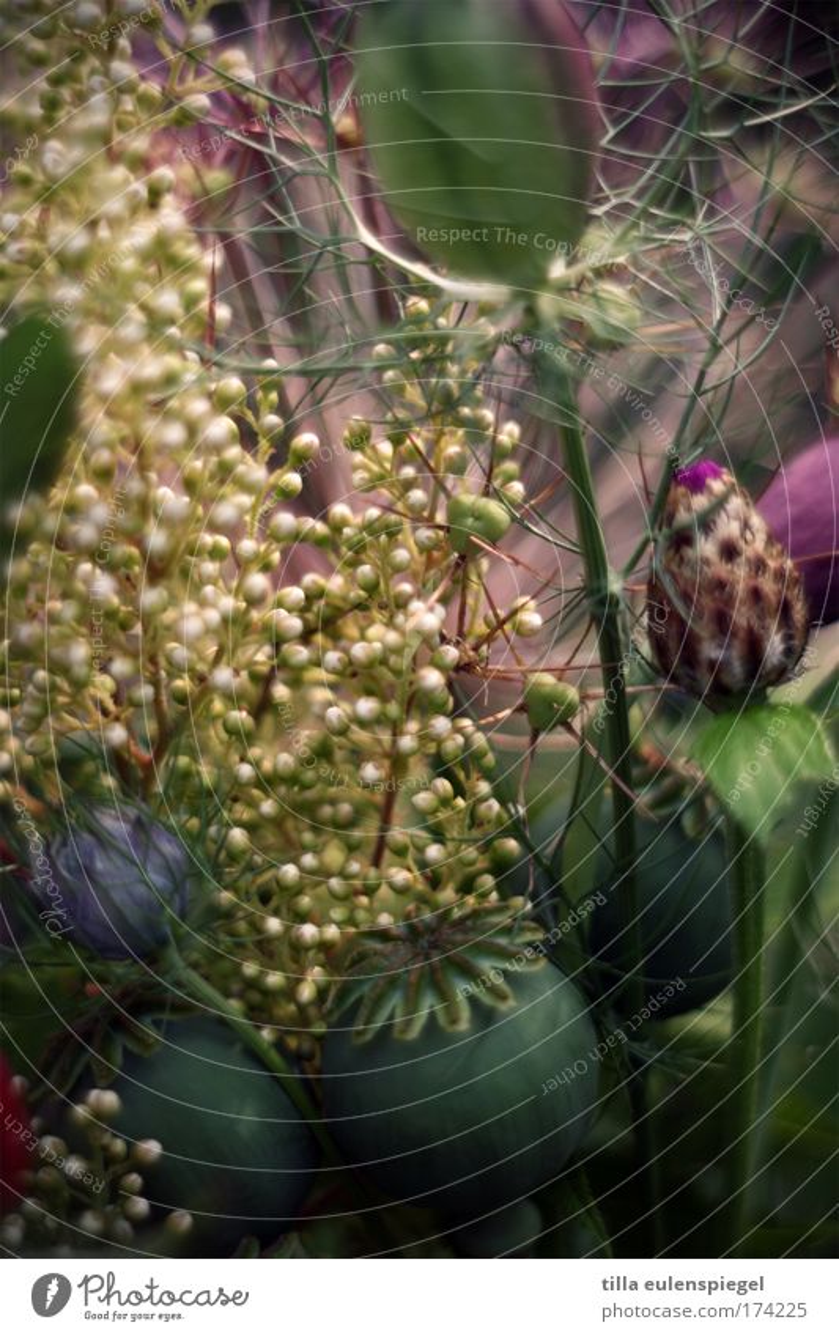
If you stretched a string from the green stem at (617,756) straight to point (334,469), how long would it be? A rough figure will do. Write numbers in words.
=> Forty-eight millimetres
Is point (537,820) nearer than 600 millimetres to the camera or not? (yes/no)
=> Yes
Please compute the straight-line distance between point (55,1114) and point (537,820). A rough figure will do. Write numbers in words.
=> Sixty-seven millimetres
Looking at this photo, what's the depth of the green stem at (617,756)? A rough figure will do. Write numbers in words.
=> Two hundred fifty-nine millimetres
